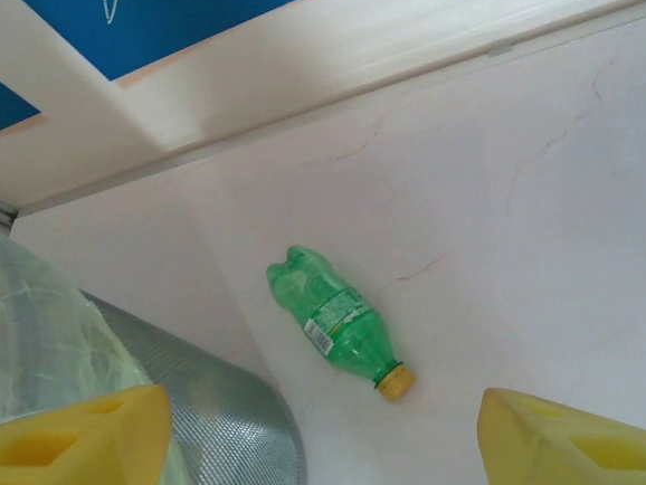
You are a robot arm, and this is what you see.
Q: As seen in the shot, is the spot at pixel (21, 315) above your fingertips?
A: yes
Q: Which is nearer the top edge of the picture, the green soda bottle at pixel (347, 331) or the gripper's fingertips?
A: the green soda bottle at pixel (347, 331)
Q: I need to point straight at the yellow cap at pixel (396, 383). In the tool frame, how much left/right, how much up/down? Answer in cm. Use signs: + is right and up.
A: (5.9, -18.0)
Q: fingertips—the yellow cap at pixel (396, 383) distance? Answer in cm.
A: 27.4
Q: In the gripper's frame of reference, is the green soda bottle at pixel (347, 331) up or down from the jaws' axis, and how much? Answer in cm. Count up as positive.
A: -14.7
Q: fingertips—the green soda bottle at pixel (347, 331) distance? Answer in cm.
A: 26.8
